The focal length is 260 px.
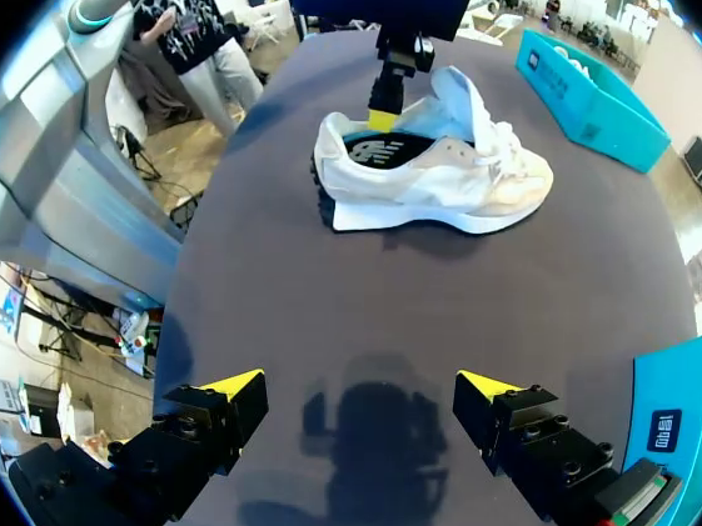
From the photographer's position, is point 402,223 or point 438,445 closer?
point 438,445

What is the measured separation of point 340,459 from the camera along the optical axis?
20.0cm

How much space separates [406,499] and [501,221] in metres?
0.318

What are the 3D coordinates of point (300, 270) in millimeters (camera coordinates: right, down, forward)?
(-55, 8, 287)

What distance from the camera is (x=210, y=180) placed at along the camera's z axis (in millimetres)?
376

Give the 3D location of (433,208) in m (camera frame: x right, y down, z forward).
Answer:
(0.082, -0.056, 0.252)

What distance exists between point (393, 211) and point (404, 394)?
0.186 m

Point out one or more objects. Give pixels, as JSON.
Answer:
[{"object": "tongue", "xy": [459, 98]}]

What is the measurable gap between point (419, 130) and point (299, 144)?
0.205m

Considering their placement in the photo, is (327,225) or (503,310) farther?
(327,225)

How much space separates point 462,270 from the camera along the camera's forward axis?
0.263 m

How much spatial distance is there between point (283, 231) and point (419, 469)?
0.991 ft

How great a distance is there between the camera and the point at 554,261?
0.827ft

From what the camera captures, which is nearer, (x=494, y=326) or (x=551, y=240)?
(x=494, y=326)

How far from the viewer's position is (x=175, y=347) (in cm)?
26.5

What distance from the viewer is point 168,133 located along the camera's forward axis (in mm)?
2008

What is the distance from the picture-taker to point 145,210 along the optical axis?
498 mm

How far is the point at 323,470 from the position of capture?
0.196 m
